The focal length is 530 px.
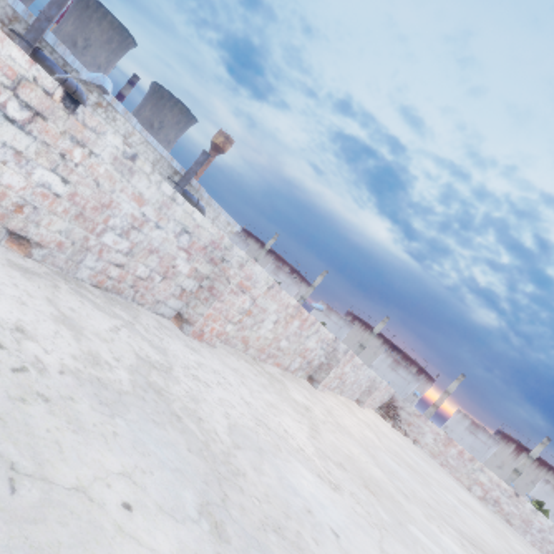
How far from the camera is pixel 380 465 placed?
6097 mm

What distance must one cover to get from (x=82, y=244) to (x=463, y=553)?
4.41m

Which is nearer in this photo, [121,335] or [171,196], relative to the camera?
[121,335]

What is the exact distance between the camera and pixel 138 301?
12.1 feet

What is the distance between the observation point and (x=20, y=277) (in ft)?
7.62

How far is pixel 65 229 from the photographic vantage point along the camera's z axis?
2773 millimetres

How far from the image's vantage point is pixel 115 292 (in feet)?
11.3

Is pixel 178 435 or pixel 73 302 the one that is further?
pixel 73 302

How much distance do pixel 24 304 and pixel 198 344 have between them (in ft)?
7.29

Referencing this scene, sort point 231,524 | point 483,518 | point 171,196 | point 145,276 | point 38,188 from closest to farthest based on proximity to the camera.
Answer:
point 231,524 → point 38,188 → point 171,196 → point 145,276 → point 483,518

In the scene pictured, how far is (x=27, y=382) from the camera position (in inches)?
60.3

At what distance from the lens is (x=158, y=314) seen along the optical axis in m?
4.00

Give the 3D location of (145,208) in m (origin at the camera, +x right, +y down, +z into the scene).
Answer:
(-0.82, -0.42, 3.16)

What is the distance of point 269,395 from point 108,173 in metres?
2.57

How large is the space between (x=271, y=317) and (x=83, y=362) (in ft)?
12.3

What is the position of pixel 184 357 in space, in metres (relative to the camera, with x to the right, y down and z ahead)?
(-0.63, 0.54, 3.45)

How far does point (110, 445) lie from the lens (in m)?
1.60

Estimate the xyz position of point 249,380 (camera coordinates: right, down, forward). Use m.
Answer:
(-0.26, 0.89, 4.53)

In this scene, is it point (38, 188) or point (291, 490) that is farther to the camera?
point (291, 490)

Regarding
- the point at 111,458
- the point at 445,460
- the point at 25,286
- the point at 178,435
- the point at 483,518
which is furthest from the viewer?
the point at 445,460

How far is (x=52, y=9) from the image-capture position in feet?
65.8

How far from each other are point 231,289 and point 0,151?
7.39 ft

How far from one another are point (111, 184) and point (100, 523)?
79.8 inches
